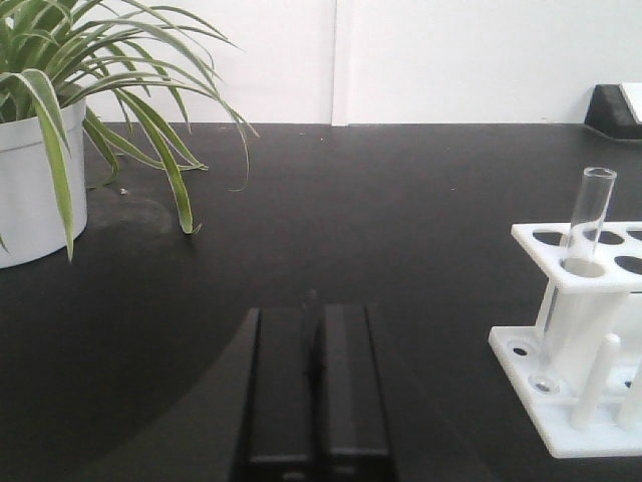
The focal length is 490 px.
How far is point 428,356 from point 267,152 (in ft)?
1.412

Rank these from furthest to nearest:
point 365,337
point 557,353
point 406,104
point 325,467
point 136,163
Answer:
point 406,104 > point 136,163 > point 557,353 > point 365,337 > point 325,467

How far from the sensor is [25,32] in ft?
1.226

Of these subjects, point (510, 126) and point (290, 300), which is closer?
point (290, 300)

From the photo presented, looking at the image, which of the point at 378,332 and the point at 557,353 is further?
the point at 557,353

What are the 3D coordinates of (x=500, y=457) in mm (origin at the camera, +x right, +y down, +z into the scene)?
(107, 132, 278)

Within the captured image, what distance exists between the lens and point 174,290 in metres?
0.407

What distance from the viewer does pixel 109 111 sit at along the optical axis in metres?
0.812

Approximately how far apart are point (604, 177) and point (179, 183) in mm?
395

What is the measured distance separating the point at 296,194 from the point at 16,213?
28.4 cm

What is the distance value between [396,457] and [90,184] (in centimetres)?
59.3

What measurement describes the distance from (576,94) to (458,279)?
1.931 feet

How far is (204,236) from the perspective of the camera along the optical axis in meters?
0.487

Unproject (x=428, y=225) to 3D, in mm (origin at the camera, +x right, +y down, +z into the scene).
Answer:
(126, 6, 520)

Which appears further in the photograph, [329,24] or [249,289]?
[329,24]

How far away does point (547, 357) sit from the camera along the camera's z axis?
31.2 centimetres

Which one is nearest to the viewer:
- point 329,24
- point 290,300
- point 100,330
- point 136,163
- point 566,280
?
point 566,280

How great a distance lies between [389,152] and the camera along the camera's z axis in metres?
0.716

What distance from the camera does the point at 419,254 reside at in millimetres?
467

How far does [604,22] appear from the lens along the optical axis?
2.600ft

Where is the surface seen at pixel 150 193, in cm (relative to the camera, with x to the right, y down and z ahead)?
(-18.2, -3.1, 57.2)

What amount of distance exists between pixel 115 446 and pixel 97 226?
0.271 metres

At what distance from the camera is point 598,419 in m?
0.292
